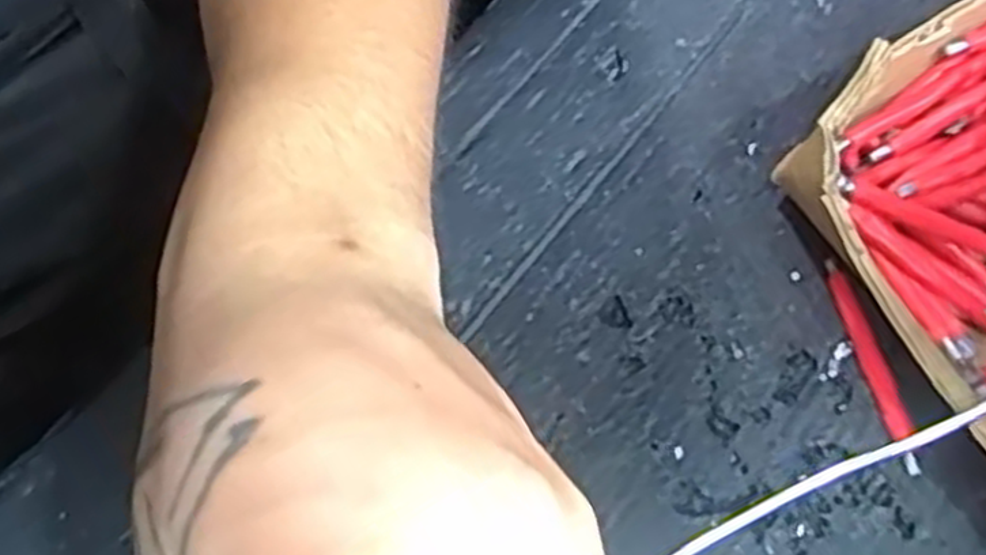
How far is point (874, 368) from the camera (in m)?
0.248
